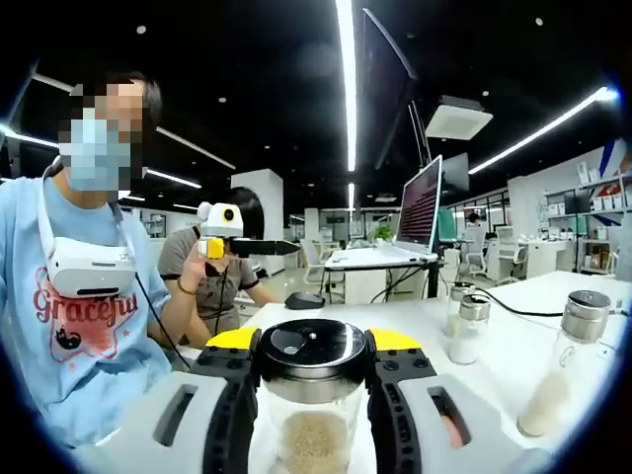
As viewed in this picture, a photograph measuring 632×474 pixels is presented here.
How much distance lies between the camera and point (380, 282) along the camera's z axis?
1920 mm

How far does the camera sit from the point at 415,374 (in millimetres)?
56

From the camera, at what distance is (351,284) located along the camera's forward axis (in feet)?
6.44

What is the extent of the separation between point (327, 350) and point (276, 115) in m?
3.22

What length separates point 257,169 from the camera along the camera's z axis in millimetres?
4562

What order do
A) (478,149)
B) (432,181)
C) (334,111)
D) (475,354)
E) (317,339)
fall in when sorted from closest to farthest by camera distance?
(317,339), (475,354), (432,181), (334,111), (478,149)

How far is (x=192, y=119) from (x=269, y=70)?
1.45 meters

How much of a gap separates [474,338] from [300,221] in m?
5.37

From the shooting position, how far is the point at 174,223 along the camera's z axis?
4639 millimetres

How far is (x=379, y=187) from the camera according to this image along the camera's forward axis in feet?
17.27

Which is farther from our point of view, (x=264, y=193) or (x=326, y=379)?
(x=264, y=193)

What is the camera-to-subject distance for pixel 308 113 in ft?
8.78

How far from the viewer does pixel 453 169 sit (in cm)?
142.7

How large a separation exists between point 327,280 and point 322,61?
2.67 m

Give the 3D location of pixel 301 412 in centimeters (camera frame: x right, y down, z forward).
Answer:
(-0.6, 8.5, 7.4)

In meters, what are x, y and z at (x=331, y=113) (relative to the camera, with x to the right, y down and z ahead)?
(0.246, -1.812, 2.674)

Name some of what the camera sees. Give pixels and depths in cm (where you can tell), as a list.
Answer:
- mouse (304, 299): 49.2 cm
- seasoning bottle (313, 439)
- white table (494, 369)

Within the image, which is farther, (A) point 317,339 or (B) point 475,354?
(B) point 475,354
